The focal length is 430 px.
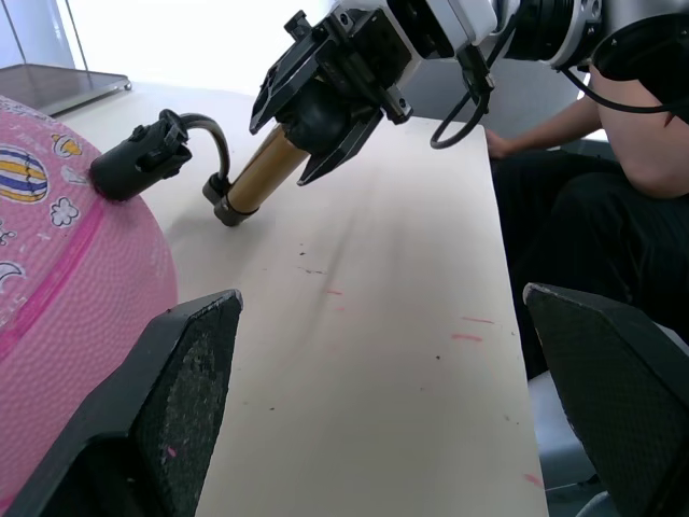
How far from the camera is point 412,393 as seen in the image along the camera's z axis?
0.245 m

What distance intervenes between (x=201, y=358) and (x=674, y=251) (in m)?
0.767

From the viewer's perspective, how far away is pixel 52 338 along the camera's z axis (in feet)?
0.395

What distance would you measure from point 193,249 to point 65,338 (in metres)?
0.219

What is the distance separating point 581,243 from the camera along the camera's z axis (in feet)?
2.353

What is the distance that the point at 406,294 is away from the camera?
1.047 ft

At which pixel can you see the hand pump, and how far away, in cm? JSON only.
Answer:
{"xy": [263, 168], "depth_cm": 32.0}

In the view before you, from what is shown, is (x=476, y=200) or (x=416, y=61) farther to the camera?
(x=476, y=200)

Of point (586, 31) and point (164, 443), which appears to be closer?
point (164, 443)

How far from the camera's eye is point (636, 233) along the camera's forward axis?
0.664 metres

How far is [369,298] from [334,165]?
10.6cm

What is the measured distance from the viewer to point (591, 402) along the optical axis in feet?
0.257

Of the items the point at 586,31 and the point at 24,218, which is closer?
the point at 24,218

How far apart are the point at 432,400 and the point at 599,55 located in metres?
0.275

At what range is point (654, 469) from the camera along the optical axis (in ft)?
0.204

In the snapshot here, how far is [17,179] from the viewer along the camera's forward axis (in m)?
0.133

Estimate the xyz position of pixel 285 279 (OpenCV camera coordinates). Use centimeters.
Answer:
(-4.5, 1.7, 32.1)

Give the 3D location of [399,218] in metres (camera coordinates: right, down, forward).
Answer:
(0.052, -0.037, 0.410)
